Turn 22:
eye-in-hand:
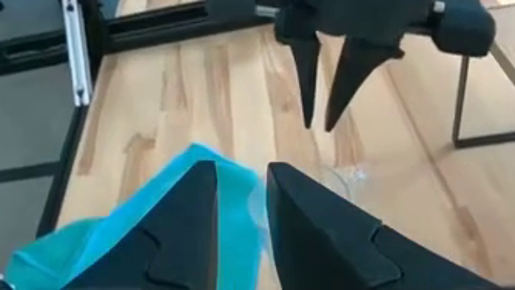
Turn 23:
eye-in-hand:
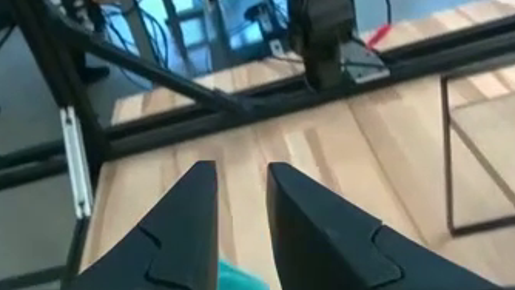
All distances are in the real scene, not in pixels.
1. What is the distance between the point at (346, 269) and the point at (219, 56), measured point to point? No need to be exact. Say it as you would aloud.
Two hundred fifty-seven centimetres
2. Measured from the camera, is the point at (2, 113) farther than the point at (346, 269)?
Yes
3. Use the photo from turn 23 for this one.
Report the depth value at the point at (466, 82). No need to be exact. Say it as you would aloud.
Seventy-one centimetres
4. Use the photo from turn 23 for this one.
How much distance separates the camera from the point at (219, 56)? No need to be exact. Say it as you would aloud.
Two hundred fifty-nine centimetres
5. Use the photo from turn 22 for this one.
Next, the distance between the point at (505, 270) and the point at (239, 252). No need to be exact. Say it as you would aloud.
Twenty-one centimetres
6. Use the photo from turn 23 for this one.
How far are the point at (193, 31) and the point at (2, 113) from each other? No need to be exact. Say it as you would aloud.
One hundred thirty-three centimetres
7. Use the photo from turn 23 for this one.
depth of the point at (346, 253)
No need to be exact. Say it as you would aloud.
Seven centimetres
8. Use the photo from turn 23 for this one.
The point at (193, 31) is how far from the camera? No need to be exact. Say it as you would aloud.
Two hundred eighty-five centimetres
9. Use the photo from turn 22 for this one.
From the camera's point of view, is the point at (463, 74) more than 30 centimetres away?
Yes
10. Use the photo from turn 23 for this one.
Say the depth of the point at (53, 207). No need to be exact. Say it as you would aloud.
Two hundred twenty centimetres
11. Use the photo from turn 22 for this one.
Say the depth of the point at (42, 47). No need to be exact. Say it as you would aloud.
Seventy-four centimetres
